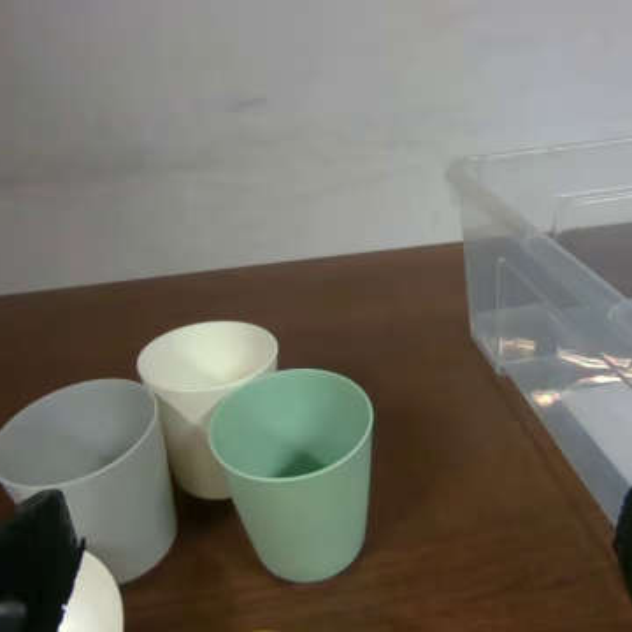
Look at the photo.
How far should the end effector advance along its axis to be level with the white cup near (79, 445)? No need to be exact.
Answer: Around 17 centimetres forward.
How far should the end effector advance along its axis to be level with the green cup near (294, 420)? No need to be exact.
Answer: Around 18 centimetres forward.
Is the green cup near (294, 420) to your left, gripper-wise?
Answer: Yes
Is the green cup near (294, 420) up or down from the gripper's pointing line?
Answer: Go down.
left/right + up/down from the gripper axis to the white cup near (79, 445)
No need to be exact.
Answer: You'd move 15 centimetres left and 12 centimetres down.
